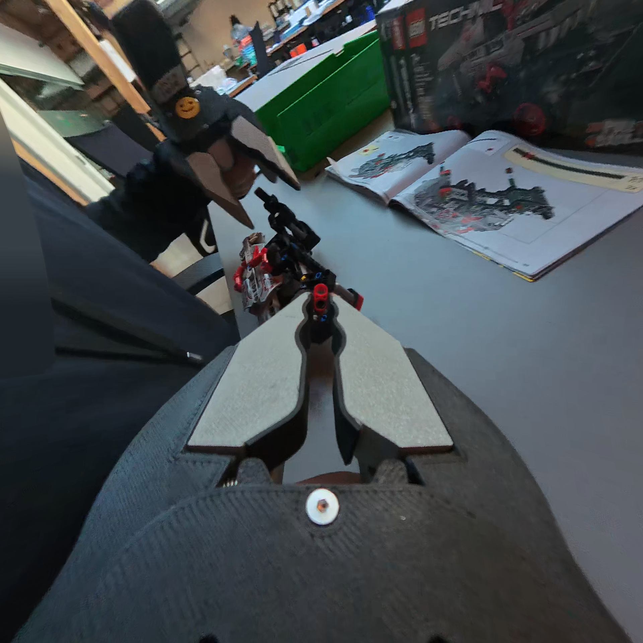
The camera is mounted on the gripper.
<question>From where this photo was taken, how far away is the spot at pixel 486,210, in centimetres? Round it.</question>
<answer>25</answer>
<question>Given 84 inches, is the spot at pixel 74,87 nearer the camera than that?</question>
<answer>No</answer>
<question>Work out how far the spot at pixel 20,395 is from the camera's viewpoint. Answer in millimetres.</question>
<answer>153</answer>
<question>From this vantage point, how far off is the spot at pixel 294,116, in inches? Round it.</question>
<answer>18</answer>
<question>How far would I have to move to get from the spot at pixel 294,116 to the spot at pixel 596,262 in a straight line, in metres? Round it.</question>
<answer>0.47</answer>
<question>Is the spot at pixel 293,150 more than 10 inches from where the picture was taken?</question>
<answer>Yes</answer>
